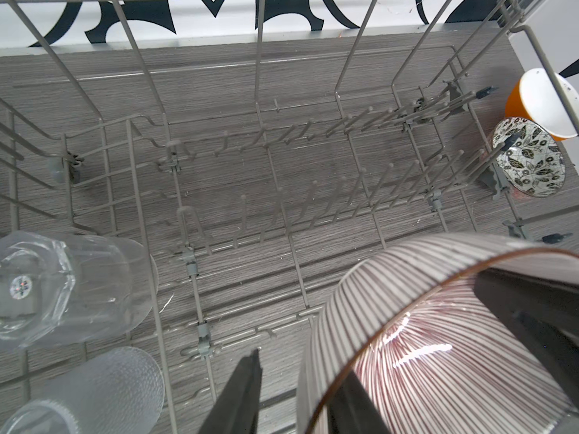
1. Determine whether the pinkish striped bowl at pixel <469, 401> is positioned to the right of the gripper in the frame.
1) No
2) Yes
2
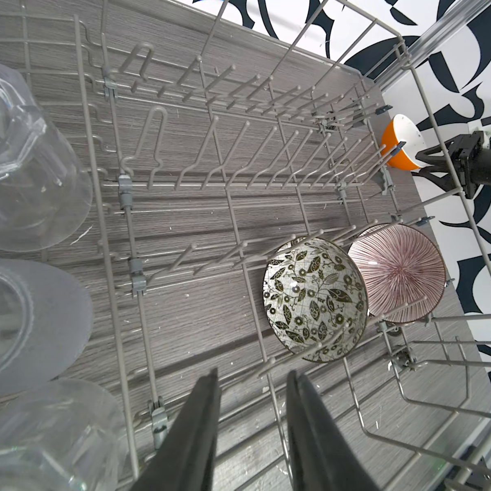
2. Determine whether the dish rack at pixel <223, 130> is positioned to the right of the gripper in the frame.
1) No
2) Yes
1
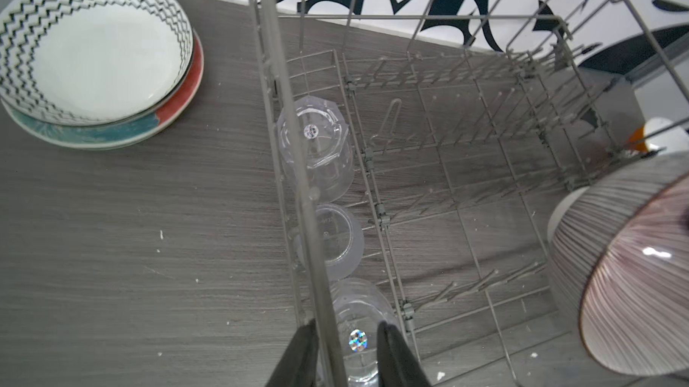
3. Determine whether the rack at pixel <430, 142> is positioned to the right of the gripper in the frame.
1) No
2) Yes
2
